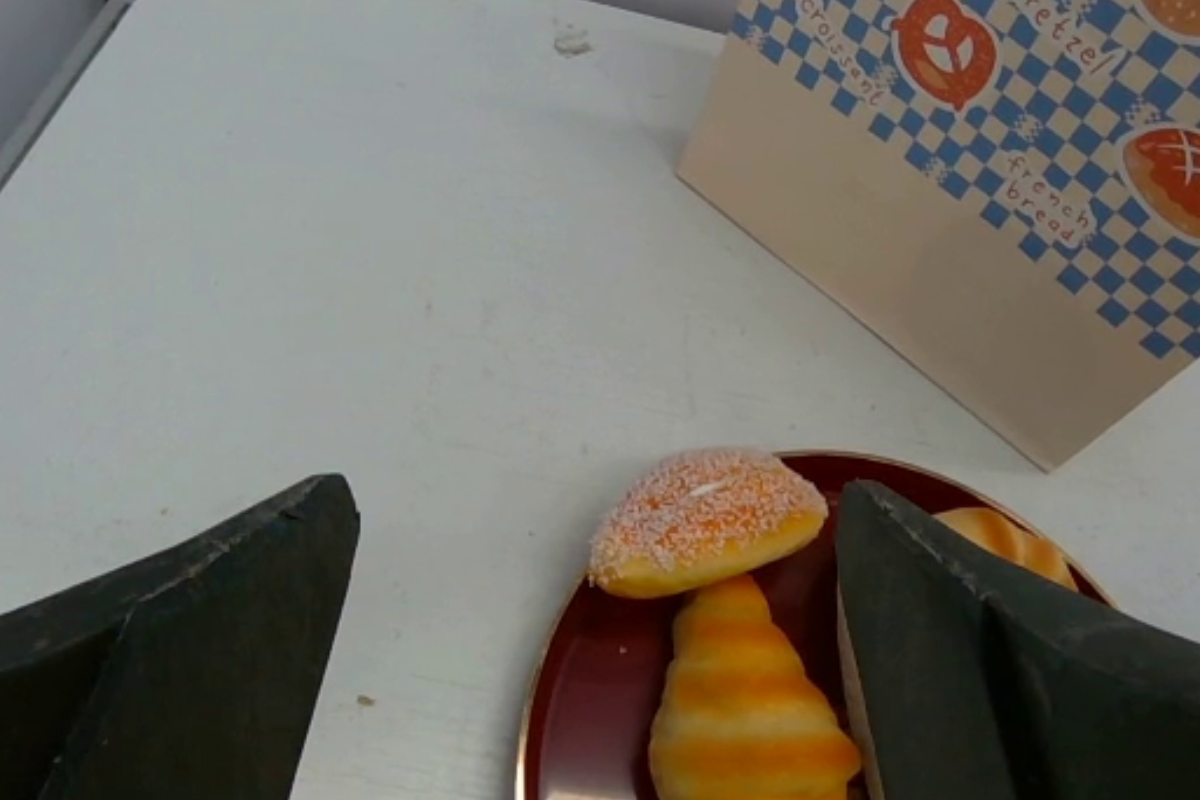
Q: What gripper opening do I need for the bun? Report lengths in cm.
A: The breadth of the bun is about 6 cm.
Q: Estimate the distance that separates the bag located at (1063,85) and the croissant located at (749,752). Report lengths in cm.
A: The distance of the bag from the croissant is about 30 cm.
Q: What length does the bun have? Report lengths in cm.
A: End to end, the bun spans about 10 cm.
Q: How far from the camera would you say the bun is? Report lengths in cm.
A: In camera coordinates, the bun has a depth of 36 cm.
